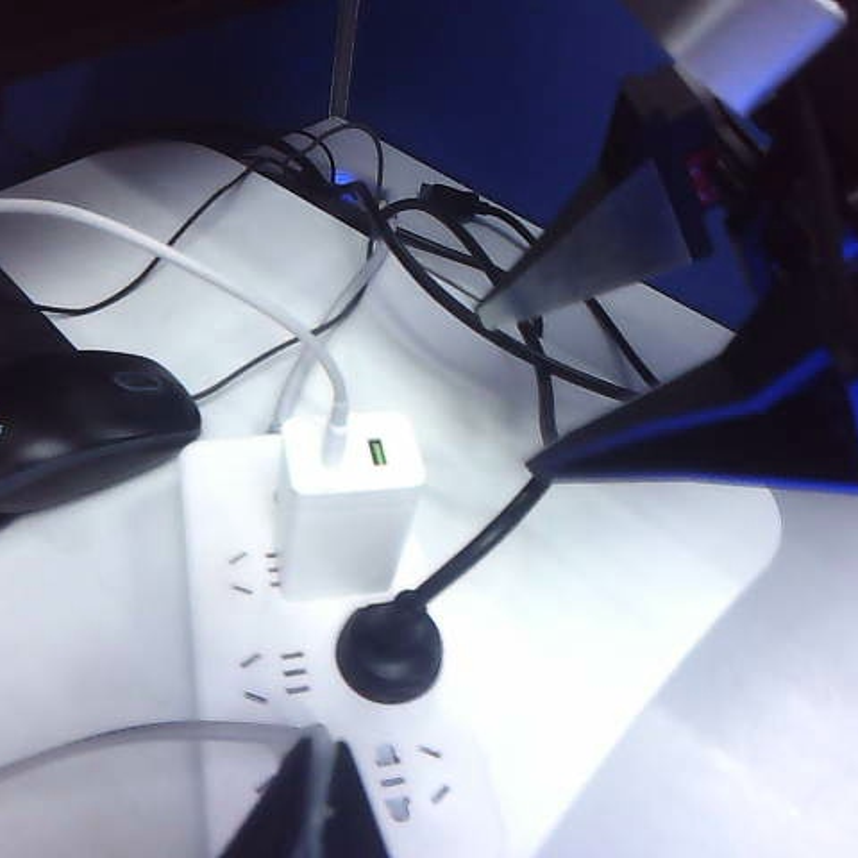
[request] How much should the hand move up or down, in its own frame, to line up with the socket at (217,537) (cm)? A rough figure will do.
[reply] The TCP, moving up or down in the gripper frame to center on the socket at (217,537), needs to go 11 centimeters down.
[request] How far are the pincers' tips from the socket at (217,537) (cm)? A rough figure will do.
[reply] The gap is 23 centimeters.
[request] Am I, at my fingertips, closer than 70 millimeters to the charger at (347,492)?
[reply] No
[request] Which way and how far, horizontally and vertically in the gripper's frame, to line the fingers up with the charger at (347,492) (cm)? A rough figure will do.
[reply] It's 1 centimeter to the left and 6 centimeters down in the gripper's frame.
